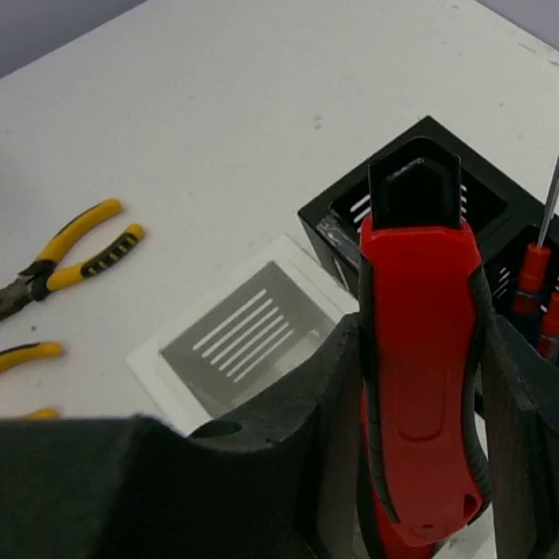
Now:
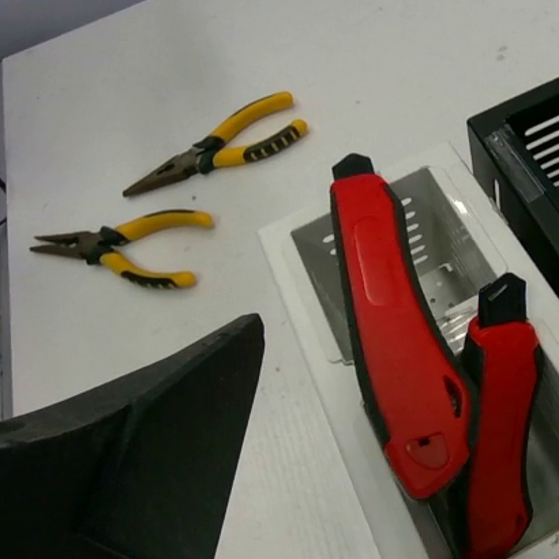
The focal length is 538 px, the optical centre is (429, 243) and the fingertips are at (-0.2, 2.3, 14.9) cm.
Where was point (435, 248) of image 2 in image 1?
[298, 321]
